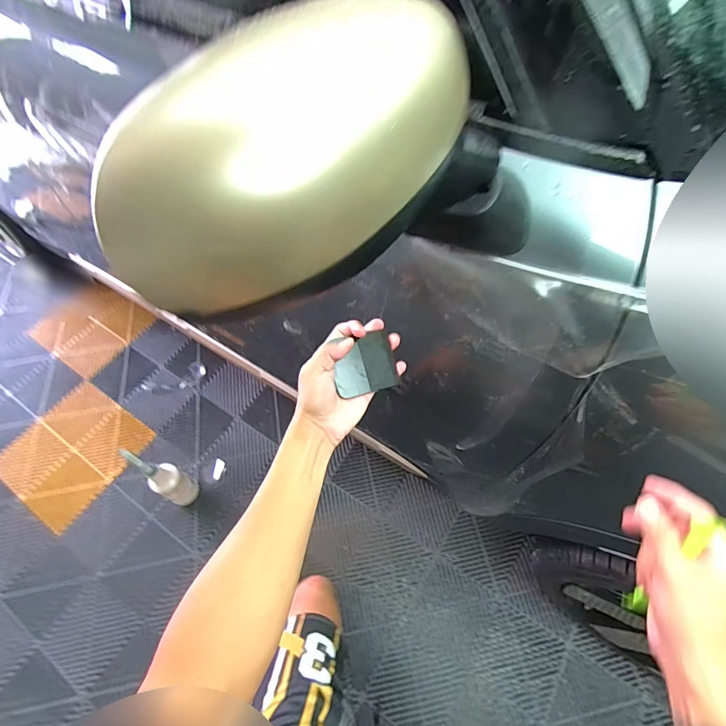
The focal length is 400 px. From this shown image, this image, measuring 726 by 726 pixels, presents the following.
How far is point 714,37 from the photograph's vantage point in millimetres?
354

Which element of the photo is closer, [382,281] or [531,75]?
[531,75]

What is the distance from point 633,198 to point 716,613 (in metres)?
0.332

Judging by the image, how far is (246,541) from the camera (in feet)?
1.101

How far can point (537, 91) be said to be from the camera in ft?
1.189

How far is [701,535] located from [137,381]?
1783 millimetres

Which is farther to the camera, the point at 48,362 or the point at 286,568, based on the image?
the point at 48,362

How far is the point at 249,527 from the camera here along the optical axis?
343mm

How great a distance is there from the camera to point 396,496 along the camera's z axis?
4.435 feet

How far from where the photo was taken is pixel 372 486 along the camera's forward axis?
1358 mm

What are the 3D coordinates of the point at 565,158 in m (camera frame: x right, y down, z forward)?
(0.188, -0.191, 0.375)

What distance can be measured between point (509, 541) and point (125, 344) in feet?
5.687

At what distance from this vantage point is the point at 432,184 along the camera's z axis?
291 millimetres

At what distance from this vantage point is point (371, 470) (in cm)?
138.2

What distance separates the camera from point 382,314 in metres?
0.530

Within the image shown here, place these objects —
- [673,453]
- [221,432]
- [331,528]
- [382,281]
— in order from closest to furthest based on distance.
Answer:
1. [382,281]
2. [673,453]
3. [331,528]
4. [221,432]

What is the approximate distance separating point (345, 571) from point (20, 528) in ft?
3.790

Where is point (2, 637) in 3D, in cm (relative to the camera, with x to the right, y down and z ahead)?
(-106.1, 80.8, 118.6)

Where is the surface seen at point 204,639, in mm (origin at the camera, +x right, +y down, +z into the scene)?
(-114, 200, 292)

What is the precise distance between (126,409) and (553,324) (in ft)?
5.359

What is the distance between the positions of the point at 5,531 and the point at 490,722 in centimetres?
166.0

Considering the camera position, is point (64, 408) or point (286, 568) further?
point (64, 408)

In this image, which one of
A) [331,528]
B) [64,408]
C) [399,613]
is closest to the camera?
[399,613]
